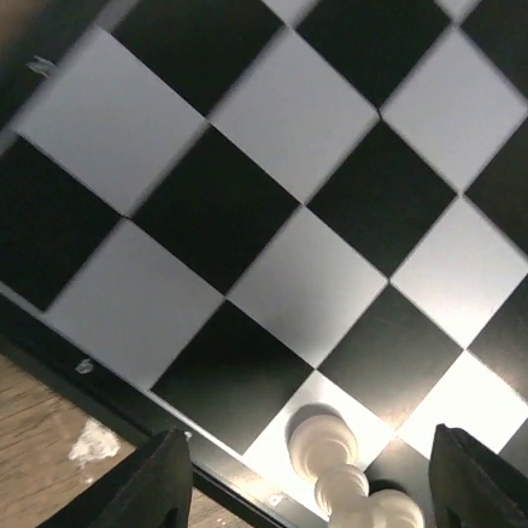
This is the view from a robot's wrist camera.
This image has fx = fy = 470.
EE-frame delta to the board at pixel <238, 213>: 19 mm left, then 37 mm up, then 47 mm forward
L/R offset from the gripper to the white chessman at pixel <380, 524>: 14 mm right
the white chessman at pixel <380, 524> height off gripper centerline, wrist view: 14 mm down
